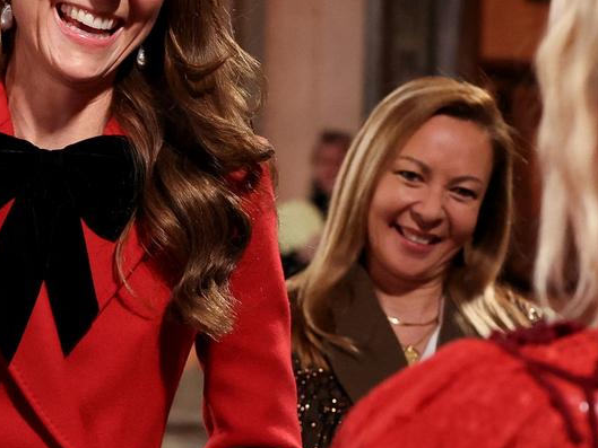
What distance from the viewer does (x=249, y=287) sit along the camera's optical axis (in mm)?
2133

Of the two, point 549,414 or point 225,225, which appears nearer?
point 549,414

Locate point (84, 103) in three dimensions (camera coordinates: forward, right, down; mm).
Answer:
(2157, -268, -151)

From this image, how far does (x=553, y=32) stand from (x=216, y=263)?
838mm

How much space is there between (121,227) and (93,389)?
0.21 m

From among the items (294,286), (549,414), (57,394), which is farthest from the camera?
(294,286)

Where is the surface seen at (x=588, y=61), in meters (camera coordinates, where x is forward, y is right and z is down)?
(1.29, 0.22, -0.12)

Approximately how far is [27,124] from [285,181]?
8.24 m

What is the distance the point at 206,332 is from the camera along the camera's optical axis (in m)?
2.07

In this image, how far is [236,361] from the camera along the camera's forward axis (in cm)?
212

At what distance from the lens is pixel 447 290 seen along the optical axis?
132 inches

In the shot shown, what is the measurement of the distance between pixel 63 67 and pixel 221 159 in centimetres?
23

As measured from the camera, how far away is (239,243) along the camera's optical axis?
2128 millimetres

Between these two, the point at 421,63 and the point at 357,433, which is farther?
the point at 421,63

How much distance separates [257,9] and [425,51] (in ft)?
4.60

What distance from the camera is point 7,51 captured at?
2.21 meters

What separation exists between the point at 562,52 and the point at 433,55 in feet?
28.2

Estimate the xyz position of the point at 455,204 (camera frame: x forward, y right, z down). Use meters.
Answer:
(3.24, 0.29, -0.04)

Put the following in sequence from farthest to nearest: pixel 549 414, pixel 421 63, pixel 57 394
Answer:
pixel 421 63 → pixel 57 394 → pixel 549 414

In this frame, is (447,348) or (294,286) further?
(294,286)

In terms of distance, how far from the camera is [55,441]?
2.02m

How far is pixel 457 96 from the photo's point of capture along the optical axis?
3.26 m

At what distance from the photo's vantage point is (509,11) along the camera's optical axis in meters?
11.3
